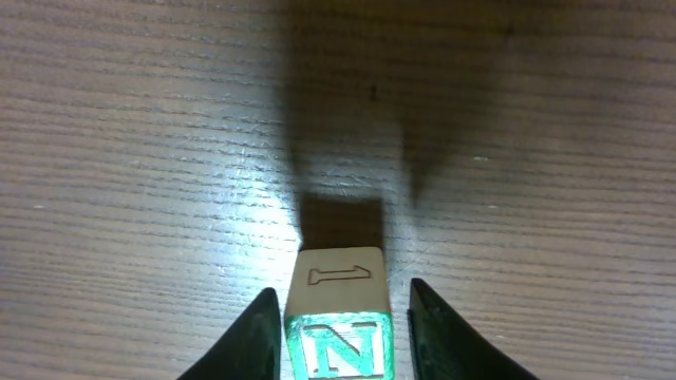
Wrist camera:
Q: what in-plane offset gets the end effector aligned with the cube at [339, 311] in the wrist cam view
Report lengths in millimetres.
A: 2 mm right; 4 mm up
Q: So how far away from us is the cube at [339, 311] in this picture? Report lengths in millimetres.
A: 90 mm
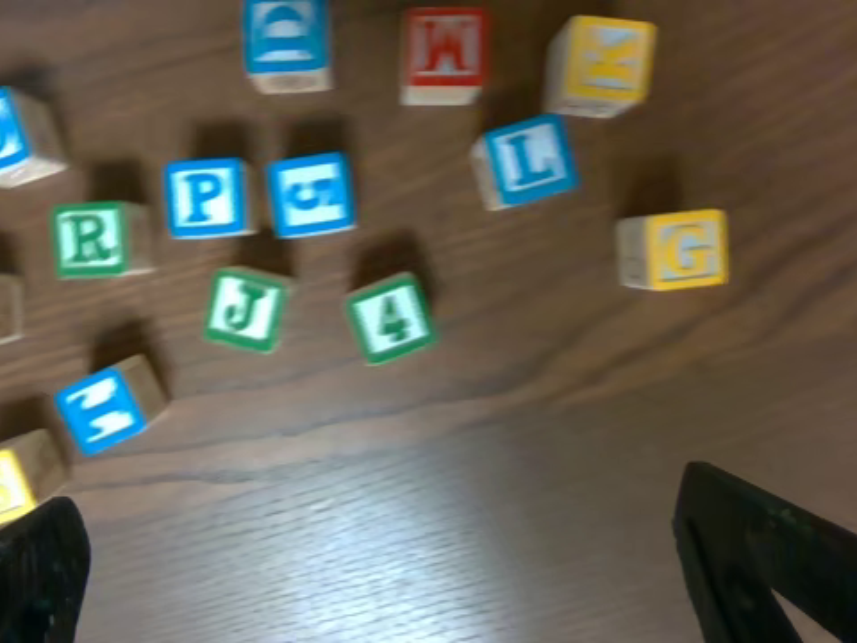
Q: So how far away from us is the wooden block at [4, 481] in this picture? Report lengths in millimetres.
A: 249 mm
